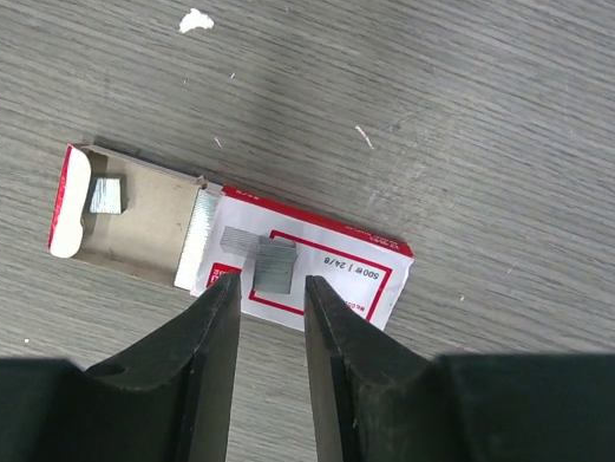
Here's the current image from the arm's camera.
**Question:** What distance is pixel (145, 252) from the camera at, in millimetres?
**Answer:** ~163 millimetres

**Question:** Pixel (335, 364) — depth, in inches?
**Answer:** ~3.1 inches

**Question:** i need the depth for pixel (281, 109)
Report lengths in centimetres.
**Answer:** ~15.1 centimetres

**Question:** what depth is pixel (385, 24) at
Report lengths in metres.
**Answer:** ~0.143 metres

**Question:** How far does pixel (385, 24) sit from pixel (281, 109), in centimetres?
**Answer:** ~4.1 centimetres

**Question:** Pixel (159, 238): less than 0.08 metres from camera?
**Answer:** no

